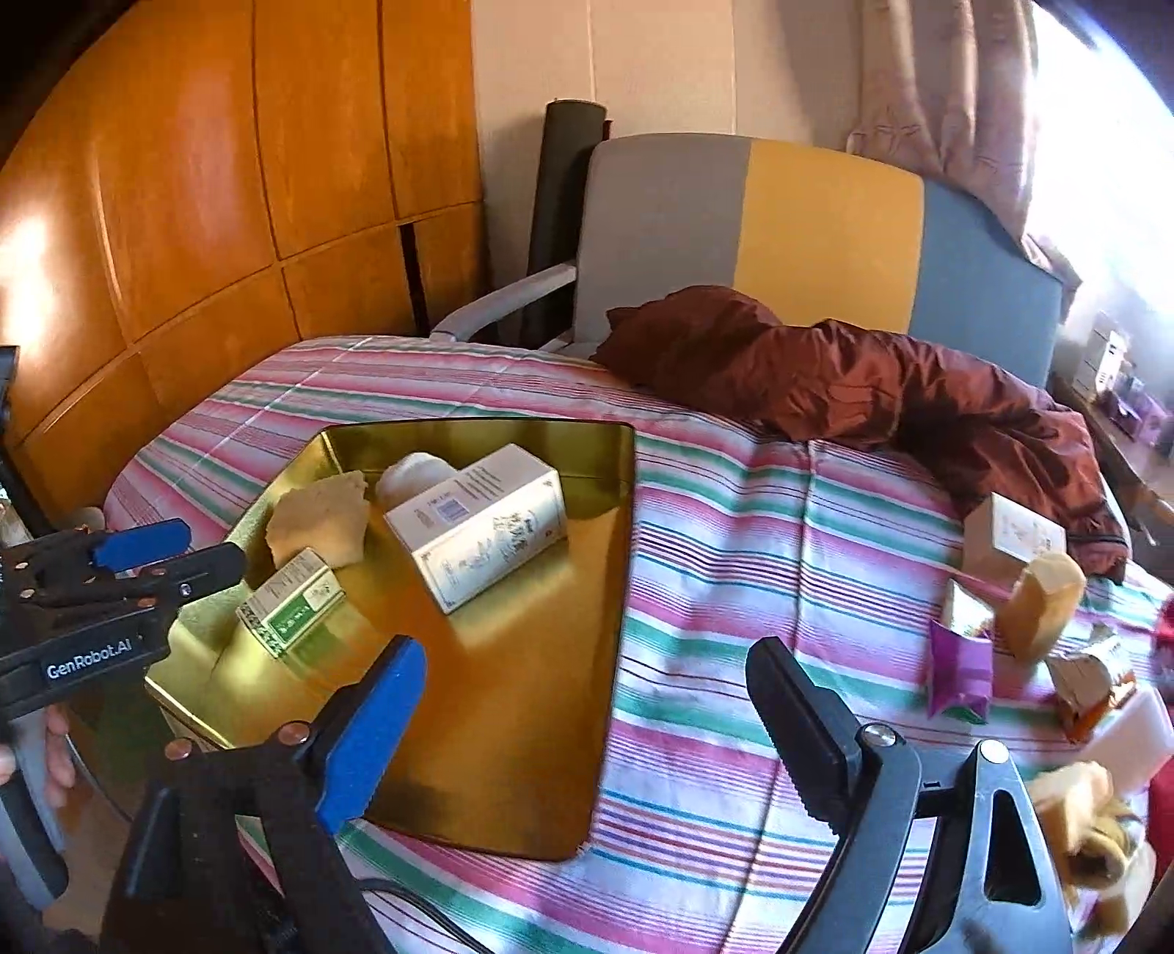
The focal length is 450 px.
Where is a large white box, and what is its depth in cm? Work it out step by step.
Pixel: (477, 529)
Edge pixels: (416, 564), (559, 475)
Span in the image = sqrt((559 - 416)^2 + (564 - 475)^2) = 168 px
Actual span: about 9.6 cm
Distance = focal length * actual span / span in the image = 450 * 9.6 / 168 = 25.7 cm
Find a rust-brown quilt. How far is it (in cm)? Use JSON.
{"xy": [844, 375], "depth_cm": 32.2}
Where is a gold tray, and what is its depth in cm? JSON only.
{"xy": [499, 698], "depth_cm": 22.2}
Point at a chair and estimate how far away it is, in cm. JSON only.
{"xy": [807, 221], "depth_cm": 67.6}
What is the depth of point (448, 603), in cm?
25.3
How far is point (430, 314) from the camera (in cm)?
119.5
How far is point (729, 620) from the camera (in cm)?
25.3
